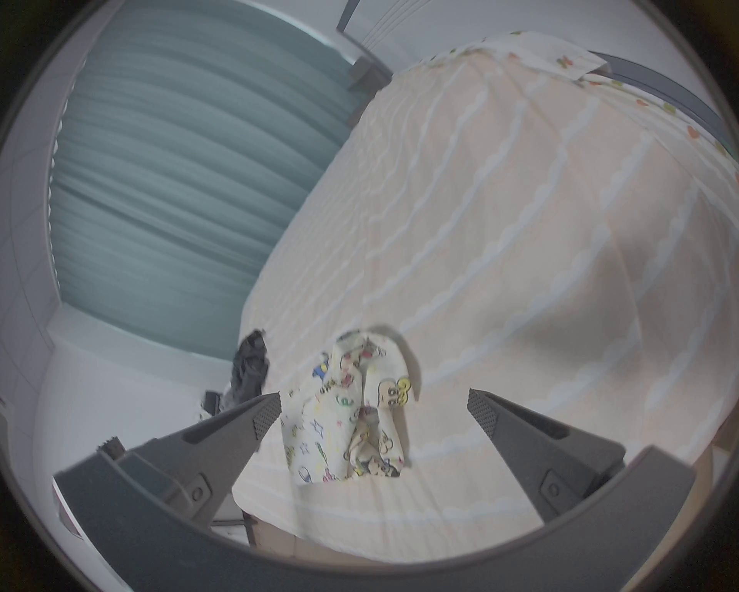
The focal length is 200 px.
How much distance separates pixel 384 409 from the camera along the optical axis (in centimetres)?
22.9

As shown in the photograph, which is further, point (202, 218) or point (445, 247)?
point (202, 218)

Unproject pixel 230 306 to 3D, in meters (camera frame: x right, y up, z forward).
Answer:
(-1.415, -0.105, 1.792)

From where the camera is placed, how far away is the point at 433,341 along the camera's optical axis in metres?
0.232

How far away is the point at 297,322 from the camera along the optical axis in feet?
1.800

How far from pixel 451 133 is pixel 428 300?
0.827 ft

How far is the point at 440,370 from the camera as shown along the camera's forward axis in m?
0.212

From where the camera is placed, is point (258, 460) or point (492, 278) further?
point (258, 460)

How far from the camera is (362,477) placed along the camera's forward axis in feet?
0.729

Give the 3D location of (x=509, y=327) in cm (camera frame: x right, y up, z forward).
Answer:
(13.7, -3.0, 16.8)

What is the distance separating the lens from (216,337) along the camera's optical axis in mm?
1969

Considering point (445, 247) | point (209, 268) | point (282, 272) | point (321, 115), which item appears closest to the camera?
point (445, 247)

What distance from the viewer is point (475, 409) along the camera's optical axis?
7.9 centimetres

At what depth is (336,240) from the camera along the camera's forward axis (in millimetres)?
538

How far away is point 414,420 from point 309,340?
0.319 meters

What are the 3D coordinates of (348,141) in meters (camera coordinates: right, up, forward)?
(-0.106, 0.810, 0.880)

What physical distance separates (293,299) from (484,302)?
0.580m

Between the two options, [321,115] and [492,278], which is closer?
[492,278]

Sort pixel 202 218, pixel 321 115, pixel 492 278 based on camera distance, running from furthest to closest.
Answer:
pixel 202 218, pixel 321 115, pixel 492 278

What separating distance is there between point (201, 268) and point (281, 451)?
1727mm

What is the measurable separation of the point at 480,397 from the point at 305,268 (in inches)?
25.47

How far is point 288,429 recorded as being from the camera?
0.330 metres

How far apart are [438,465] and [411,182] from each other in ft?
1.373
